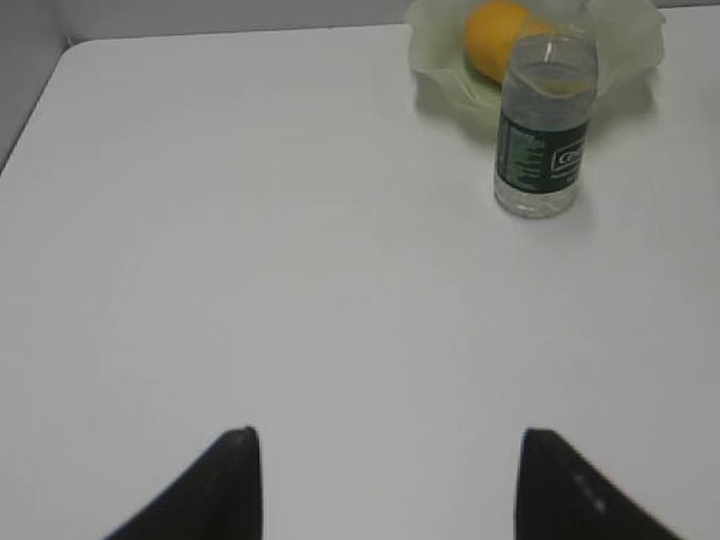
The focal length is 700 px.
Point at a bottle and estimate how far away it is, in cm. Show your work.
Position in the image: (552, 70)
Edge pixels: (502, 92), (592, 100)
Size in the image = √((592 - 502)² + (100 - 92)²) = 90 px
Physical size ≈ 5.6 cm
Distance from the camera = focal length × physical size / size in the image = 700 × 5.6 / 90 = 43.6 cm
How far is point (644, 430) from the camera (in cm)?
38.4
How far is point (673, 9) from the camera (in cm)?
68.2
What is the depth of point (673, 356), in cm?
41.5
